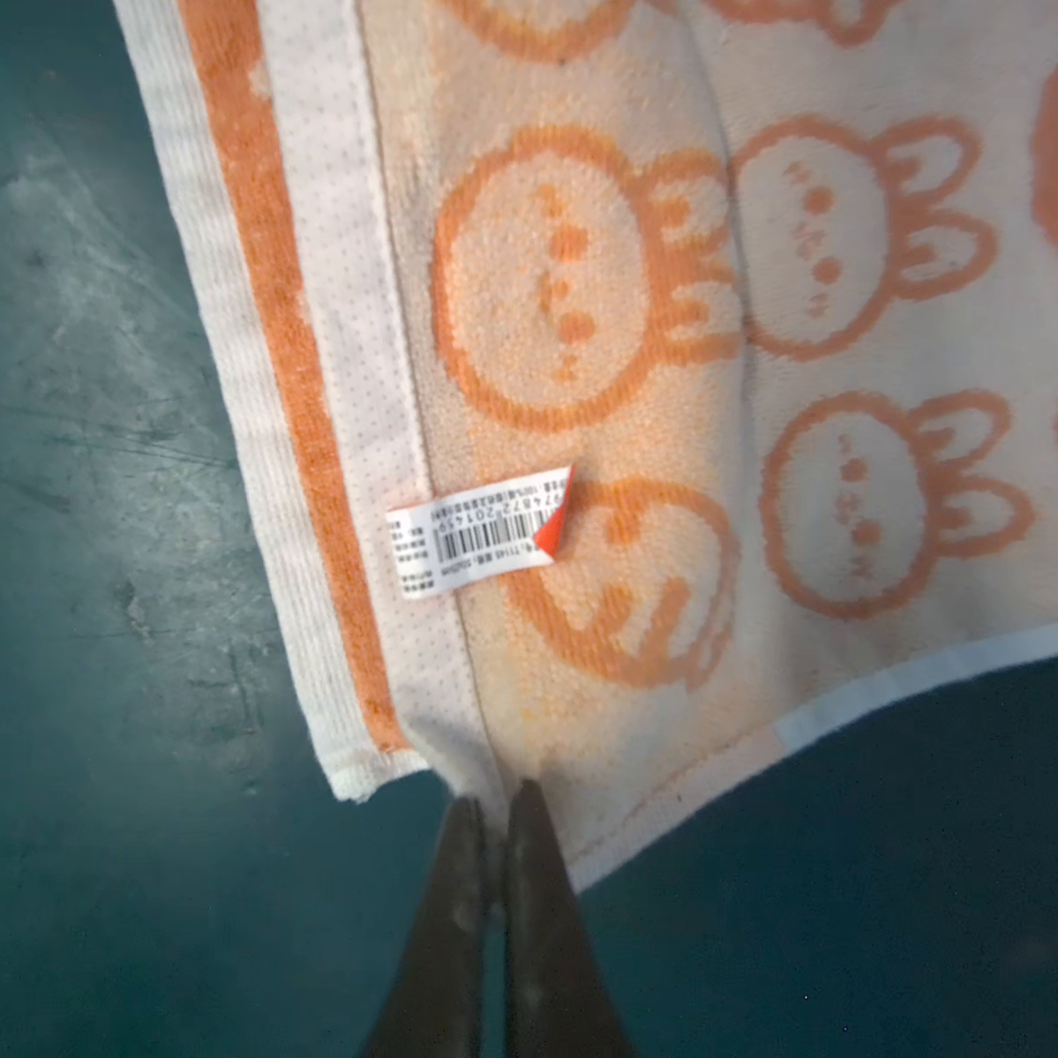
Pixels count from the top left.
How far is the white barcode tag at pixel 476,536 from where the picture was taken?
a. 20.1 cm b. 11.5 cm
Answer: b
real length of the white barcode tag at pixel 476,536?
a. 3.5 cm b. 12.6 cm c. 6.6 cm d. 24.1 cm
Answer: a
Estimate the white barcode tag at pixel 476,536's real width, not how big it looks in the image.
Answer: 1.6 cm
